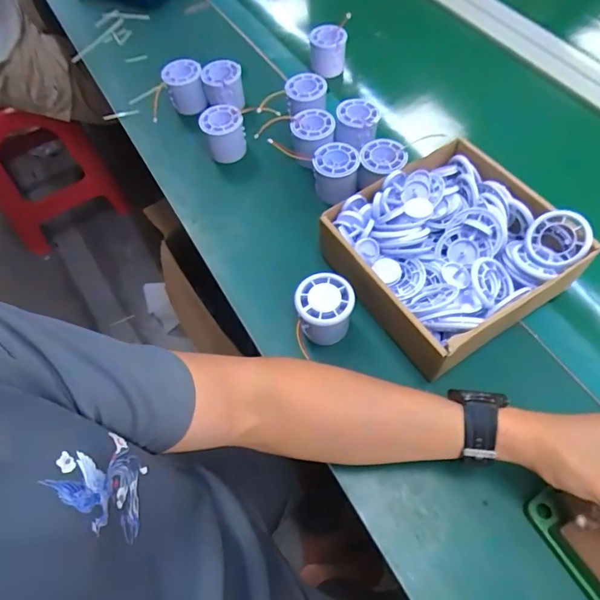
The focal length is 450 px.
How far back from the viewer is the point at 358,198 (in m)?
0.477

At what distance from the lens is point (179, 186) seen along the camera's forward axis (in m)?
0.591

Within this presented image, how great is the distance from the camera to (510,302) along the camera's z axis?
1.353 feet

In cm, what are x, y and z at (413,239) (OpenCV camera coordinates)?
(11.7, -6.2, 46.2)

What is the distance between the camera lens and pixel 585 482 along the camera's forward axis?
31.5cm

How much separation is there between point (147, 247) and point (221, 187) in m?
0.875

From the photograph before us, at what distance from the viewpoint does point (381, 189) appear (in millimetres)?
484

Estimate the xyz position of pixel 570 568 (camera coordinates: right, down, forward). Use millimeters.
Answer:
(215, 213, 357)

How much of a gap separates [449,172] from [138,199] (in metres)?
1.018

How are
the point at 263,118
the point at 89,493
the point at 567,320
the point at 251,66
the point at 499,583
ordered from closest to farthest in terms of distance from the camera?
1. the point at 89,493
2. the point at 499,583
3. the point at 567,320
4. the point at 263,118
5. the point at 251,66

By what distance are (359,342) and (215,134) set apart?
319 millimetres

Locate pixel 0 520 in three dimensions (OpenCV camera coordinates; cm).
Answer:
(-12.6, 9.3, 19.0)

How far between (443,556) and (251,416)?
0.200 m

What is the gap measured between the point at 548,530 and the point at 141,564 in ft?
1.048

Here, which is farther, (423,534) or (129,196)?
(129,196)

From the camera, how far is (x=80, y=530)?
0.217 metres

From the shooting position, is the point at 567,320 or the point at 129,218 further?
the point at 129,218

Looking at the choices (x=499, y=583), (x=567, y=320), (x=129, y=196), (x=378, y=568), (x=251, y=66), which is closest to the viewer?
(x=499, y=583)

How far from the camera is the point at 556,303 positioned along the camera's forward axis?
1.606 ft

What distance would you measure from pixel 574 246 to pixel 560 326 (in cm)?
8.8

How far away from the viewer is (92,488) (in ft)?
0.756

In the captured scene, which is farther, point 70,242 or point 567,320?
point 70,242

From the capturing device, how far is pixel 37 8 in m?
1.031
